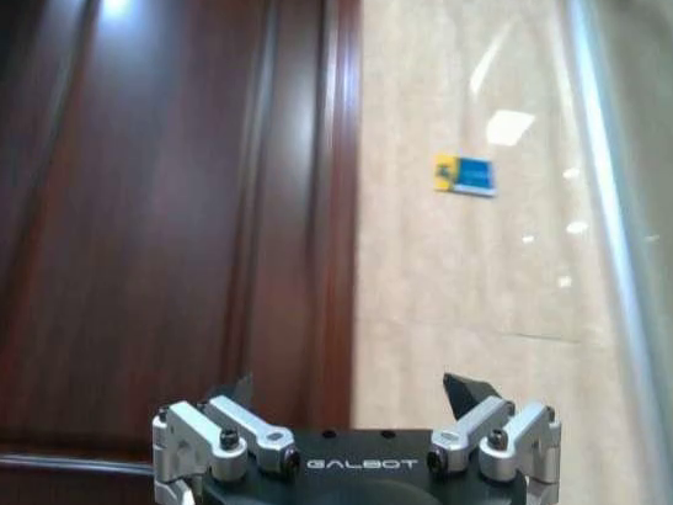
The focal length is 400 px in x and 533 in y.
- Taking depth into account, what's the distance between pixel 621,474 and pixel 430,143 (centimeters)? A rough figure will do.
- Around 52 cm, point to point.
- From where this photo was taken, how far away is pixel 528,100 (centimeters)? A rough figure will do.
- The camera is 84 cm from pixel 528,100.
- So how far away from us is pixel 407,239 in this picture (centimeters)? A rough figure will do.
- 70 cm.
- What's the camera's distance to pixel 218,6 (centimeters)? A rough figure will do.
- 97 cm or so.
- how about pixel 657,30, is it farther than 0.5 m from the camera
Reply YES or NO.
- YES
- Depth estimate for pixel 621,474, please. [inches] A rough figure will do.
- Close to 25 in.
